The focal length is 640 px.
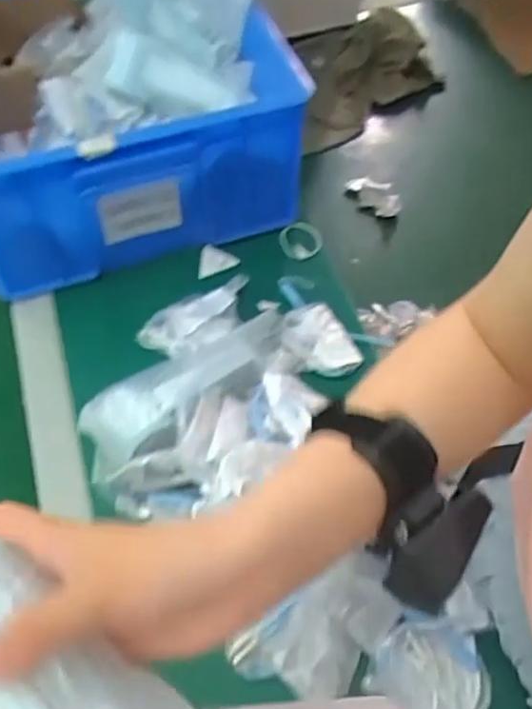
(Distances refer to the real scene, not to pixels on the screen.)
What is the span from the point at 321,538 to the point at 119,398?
0.30 meters

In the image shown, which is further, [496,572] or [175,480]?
[175,480]

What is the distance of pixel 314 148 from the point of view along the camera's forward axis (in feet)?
6.65

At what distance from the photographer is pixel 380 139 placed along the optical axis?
2.06 meters

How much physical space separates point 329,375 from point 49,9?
2.040ft

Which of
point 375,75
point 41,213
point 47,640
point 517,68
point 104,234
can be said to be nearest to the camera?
point 47,640

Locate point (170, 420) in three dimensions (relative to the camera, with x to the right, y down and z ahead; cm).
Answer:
(-8.0, 5.6, 52.7)

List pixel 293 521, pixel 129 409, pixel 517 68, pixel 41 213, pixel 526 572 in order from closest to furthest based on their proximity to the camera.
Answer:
1. pixel 293 521
2. pixel 526 572
3. pixel 129 409
4. pixel 41 213
5. pixel 517 68

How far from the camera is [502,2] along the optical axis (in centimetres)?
250.1

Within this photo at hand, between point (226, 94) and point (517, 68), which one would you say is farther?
point (517, 68)

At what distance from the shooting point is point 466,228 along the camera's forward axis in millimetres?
1920

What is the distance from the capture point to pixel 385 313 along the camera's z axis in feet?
5.10

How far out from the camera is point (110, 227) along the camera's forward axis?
64.6 cm

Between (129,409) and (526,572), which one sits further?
(129,409)

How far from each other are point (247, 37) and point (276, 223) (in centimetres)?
18.9

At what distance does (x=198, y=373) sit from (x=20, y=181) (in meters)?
0.23

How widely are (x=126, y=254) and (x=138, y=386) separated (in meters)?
0.20

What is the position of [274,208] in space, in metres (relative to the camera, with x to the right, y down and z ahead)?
(0.009, -0.157, 0.705)

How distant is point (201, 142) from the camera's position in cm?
58.6

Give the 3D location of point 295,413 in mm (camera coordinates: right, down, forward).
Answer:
(25, 51, 534)

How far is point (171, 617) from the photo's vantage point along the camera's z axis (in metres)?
0.24

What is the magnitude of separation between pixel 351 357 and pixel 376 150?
4.851ft

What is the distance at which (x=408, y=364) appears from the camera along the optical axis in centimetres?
34.5
